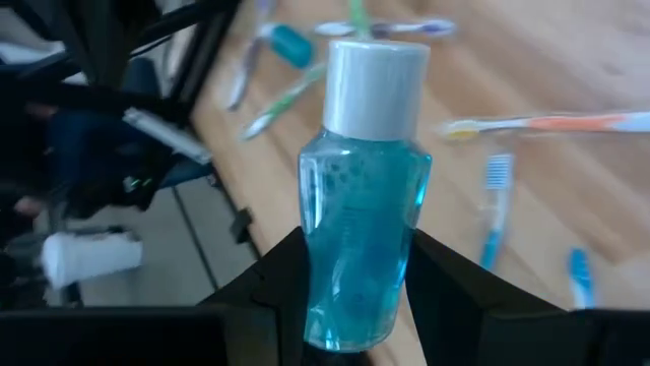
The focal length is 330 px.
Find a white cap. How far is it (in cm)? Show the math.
Pixel: (375, 86)
Edge pixels: (371, 140), (379, 40)
Apparent size = √((379 − 371)² + (140 − 40)²) = 100 px
True size ≈ 2.2 cm
Distance = focal length × true size ÷ apparent size = 330 × 2.2 ÷ 100 = 7.3 cm
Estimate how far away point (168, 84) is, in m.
0.64
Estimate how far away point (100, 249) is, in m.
2.57
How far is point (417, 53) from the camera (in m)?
0.07
